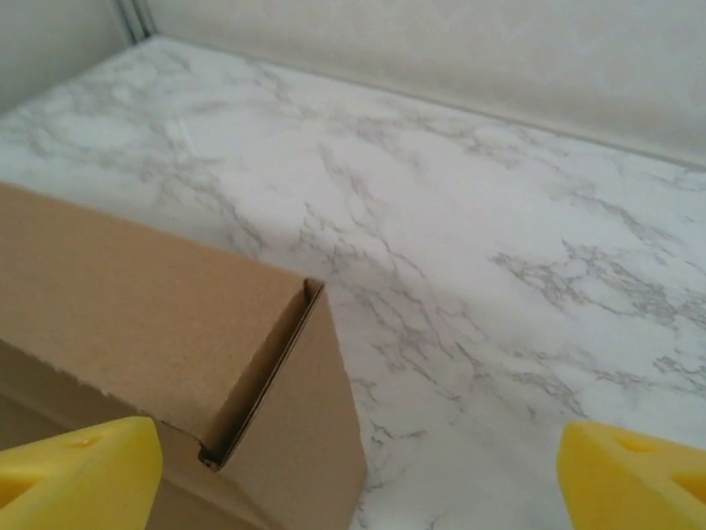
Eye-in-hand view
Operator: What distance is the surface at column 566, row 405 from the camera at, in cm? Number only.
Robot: 26.3
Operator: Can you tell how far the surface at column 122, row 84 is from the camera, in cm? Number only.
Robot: 56.3
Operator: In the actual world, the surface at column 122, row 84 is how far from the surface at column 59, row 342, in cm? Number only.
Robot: 54.0
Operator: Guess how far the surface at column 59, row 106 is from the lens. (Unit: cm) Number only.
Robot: 54.0
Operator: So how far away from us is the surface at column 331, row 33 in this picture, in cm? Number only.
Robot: 52.8
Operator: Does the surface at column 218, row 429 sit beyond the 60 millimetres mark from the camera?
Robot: Yes
